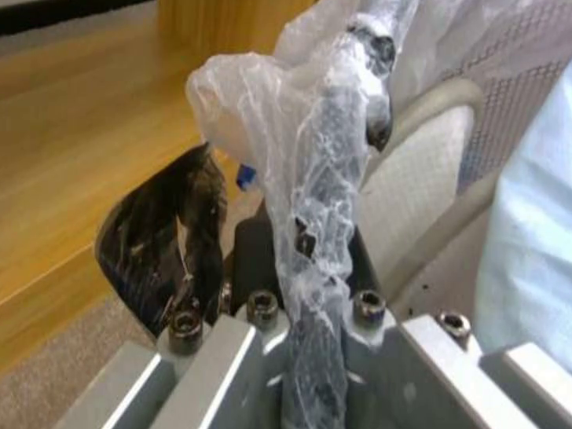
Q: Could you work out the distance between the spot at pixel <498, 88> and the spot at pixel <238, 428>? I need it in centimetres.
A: 14.9cm
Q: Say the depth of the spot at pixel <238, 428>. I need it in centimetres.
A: 8.0cm
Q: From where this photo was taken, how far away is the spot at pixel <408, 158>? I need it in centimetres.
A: 17.1cm
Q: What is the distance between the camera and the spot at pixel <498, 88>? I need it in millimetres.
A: 165mm
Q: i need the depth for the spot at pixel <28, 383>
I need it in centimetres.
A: 43.1cm
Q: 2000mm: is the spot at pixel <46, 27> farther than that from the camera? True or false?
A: false
